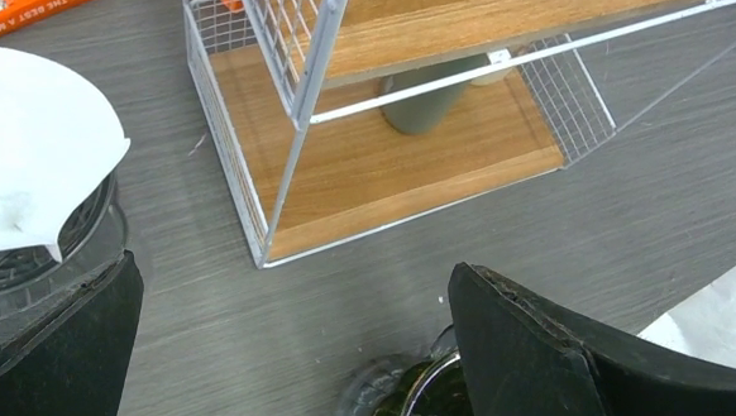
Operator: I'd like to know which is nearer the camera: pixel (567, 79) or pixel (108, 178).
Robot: pixel (108, 178)
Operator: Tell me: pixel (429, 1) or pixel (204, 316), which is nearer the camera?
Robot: pixel (429, 1)
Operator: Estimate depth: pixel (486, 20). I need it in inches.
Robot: roughly 9.4 in
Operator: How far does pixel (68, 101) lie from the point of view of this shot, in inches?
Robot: roughly 8.2 in
